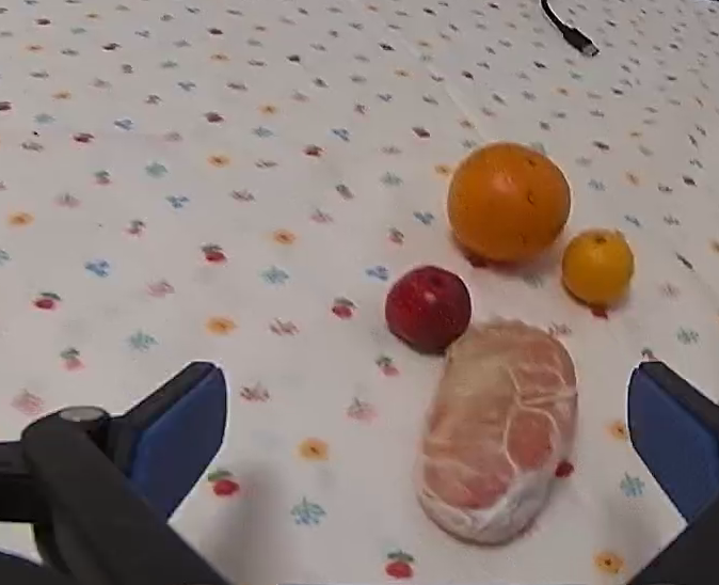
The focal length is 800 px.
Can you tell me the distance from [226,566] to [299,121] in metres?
0.203

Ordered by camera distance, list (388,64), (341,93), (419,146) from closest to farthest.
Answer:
(419,146), (341,93), (388,64)

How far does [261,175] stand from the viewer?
291mm

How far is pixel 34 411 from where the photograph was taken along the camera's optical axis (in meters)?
0.193

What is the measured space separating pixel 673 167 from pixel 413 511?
242 mm

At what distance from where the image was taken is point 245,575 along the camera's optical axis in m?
0.171

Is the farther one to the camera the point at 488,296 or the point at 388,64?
the point at 388,64

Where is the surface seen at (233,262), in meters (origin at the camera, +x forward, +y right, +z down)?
(0.252, -0.040, -0.009)

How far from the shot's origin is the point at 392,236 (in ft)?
0.909

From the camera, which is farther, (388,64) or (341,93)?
(388,64)

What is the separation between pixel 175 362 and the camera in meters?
0.216

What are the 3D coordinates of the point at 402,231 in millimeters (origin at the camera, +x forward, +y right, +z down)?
(281, 15, -22)

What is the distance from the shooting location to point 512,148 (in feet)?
0.871

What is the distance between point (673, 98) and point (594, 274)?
0.704 ft

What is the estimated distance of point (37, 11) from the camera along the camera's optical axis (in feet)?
1.216

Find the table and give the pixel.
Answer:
(12, 135)

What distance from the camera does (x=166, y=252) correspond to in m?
0.249

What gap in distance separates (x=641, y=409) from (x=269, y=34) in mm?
312
